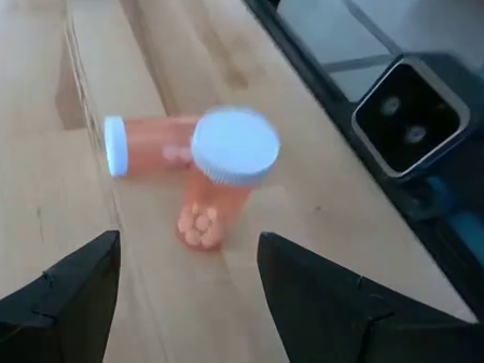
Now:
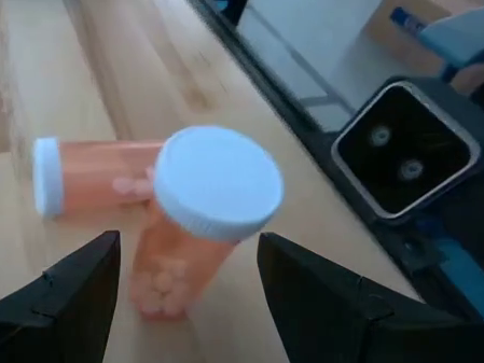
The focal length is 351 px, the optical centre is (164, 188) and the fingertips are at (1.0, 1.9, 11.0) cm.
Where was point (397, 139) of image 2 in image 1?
[404, 109]
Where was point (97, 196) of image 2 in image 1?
[153, 161]
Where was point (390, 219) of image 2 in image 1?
[398, 177]
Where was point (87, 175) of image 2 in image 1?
[145, 145]
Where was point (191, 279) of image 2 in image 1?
[221, 219]
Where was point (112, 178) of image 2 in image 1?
[163, 147]
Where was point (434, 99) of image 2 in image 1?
[437, 73]
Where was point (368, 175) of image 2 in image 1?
[380, 140]
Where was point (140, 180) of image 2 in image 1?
[183, 148]
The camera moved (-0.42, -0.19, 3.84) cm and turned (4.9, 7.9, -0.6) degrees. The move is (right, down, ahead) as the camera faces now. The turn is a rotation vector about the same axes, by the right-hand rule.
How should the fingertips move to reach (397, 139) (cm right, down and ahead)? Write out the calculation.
Same point in image 1: (404, 109)
Lens distortion: small
With the camera's turn undone = (404, 109) rotated by (-4.9, -7.9, 0.6) degrees = (337, 147)
Shift in x = 337 − 397 = -60 px
Pixels from centre = 337 − 164 = 173 px
Depth = (focal length × move right − pixels from centre × move ahead) ÷ shift = (351 × (-0.42) − 173 × 3.84) ÷ (-60) = (-147.42 − 664.32) ÷ (-60) = -811.74 ÷ (-60) = 13.5 cm
Right of the camera = (x − centre x) × depth ÷ focal length = (397 − 164) × 13.5 ÷ 351 = 9.0 cm
Down from the camera = (y − centre y) × depth ÷ focal length = (139 − 188) × 13.5 ÷ 351 = -1.9 cm
From the fingertips = (right, down, depth) − fingertips = (9.0, -1.9, 13.5) − (1.0, 1.9, 11.0) = (8.0, -3.8, 2.5) cm
Is that point where the fingertips would close? no
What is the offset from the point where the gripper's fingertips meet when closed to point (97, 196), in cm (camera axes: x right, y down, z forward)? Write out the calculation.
Same point in image 1: (153, 161)
Lens distortion: small
With the camera's turn undone = (153, 161) rotated by (-4.9, -7.9, 0.6) degrees = (104, 191)
Shift in x = 104 − 97 = 7 px, too small to triangulate
Depth ≈ 12.6 cm
Right of the camera = (x − centre x) × depth ÷ focal length = (97 − 164) × 12.6 ÷ 351 = -2.4 cm
Down from the camera = (y − centre y) × depth ÷ focal length = (196 − 188) × 12.6 ÷ 351 = 0.3 cm
From the fingertips = (right, down, depth) − fingertips = (-2.4, 0.3, 12.6) − (1.0, 1.9, 11.0) = (-3.4, -1.6, 1.6) cm
Is that point where the fingertips would close? no
